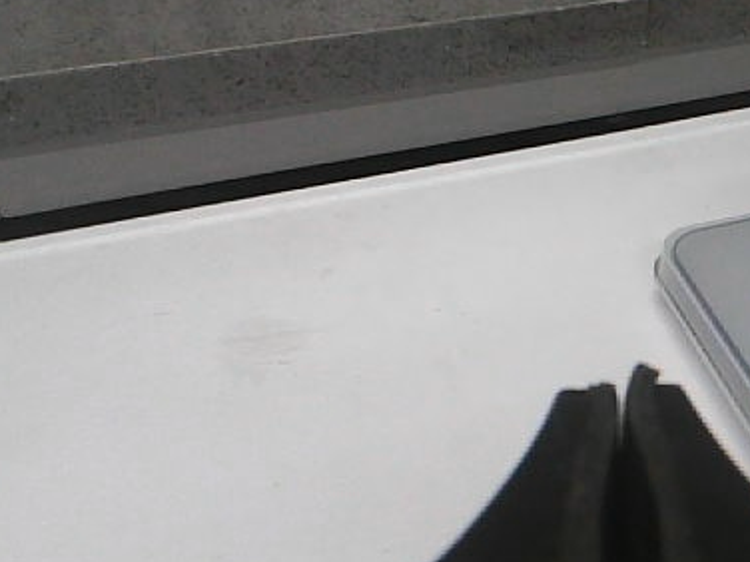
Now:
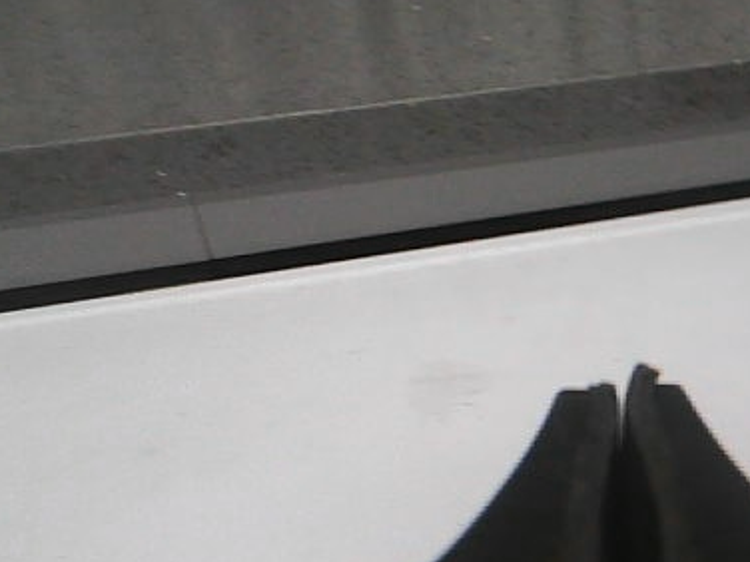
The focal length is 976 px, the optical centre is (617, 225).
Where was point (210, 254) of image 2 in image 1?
[0, 213]
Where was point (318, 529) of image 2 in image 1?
[128, 493]
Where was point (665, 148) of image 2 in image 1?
[488, 93]
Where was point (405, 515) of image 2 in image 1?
[220, 474]
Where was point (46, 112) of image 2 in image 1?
out of view
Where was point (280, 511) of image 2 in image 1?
[88, 477]
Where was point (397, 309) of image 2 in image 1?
[212, 264]
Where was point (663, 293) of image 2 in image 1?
[485, 240]
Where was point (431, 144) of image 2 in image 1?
[241, 93]
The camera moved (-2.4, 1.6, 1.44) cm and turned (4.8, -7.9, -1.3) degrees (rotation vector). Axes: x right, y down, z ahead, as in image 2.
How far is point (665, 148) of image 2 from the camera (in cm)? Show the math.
In image 1: (488, 93)
Lens distortion: small
With the camera's turn undone = (488, 93) rotated by (-4.8, 7.9, 1.3) degrees = (626, 175)
Disparity in x = 626 − 665 = -39 px
Pixels from centre = 626 − 617 = 9 px
Depth = (focal length × move right − pixels from centre × move ahead) / disparity = (976 × (-2.4) − 9 × 1.44) / (-39) = (-2342.4 − 12.96) / (-39) = -2355.36 / (-39) = 60.4 cm
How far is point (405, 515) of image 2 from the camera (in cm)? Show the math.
In image 1: (220, 474)
Lens distortion: small
With the camera's turn undone = (220, 474) rotated by (-4.8, 7.9, 1.3) degrees = (356, 542)
Disparity in x = 356 − 405 = -49 px
Pixels from centre = 356 − 617 = -261 px
Depth = (focal length × move right − pixels from centre × move ahead) / disparity = (976 × (-2.4) − (-261) × 1.44) / (-49) = (-2342.4 − (-375.84)) / (-49) = -1966.56 / (-49) = 40.1 cm
